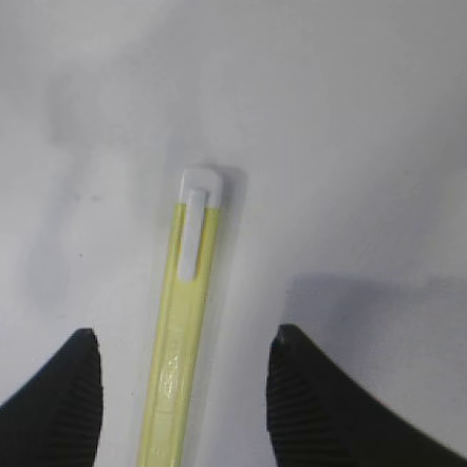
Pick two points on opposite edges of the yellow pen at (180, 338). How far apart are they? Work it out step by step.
Physical span ≈ 1.5 cm
Edges: (156, 335), (198, 341)
Span in pixels = √((198 − 156)² + (341 − 335)²) = 42 px
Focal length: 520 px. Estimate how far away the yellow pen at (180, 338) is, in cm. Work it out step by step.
Depth = focal length × physical span ÷ span in pixels = 520 × 1.5 ÷ 42 = 18.6 cm
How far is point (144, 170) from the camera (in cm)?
17.8
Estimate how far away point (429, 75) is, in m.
0.160
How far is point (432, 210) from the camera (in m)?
0.166
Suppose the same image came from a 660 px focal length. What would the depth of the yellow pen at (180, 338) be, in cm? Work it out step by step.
Depth = focal length × physical span ÷ span in pixels = 660 × 1.5 ÷ 42 = 23.6 cm
